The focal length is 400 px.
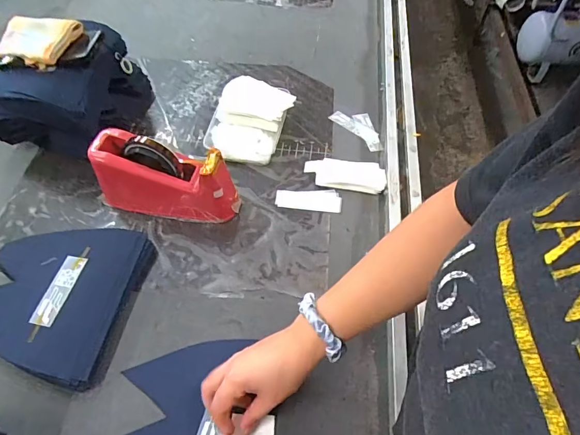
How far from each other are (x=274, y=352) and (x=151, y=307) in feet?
0.672

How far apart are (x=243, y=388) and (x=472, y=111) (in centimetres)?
200.1

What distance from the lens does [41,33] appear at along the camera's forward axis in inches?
22.32

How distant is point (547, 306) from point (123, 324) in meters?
0.481

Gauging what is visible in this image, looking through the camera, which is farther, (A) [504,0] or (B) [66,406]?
(A) [504,0]

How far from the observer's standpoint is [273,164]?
67.4 cm

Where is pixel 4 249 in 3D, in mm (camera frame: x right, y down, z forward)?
(-404, 45, 565)

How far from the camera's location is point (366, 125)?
28.90 inches

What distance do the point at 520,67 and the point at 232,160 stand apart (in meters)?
2.094

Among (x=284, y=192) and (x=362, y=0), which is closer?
(x=284, y=192)

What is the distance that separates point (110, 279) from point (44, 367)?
0.123m

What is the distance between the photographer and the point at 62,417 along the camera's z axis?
0.456m

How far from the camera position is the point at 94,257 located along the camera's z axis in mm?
542

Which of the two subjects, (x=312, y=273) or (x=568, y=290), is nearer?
(x=568, y=290)

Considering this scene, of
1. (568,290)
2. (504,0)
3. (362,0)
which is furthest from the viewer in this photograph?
(504,0)

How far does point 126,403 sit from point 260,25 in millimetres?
822

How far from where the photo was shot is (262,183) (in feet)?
2.155

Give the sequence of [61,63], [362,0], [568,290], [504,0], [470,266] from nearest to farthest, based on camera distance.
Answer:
[568,290] → [470,266] → [61,63] → [362,0] → [504,0]

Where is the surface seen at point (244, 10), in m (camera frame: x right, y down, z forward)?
(-0.106, -0.487, 0.938)

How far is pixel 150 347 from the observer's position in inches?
19.60

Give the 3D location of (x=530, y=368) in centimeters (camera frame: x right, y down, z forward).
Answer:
(10.5, 6.6, 17.4)

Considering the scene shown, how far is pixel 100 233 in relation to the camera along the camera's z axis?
56.4 centimetres

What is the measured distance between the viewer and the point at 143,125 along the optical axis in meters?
0.713
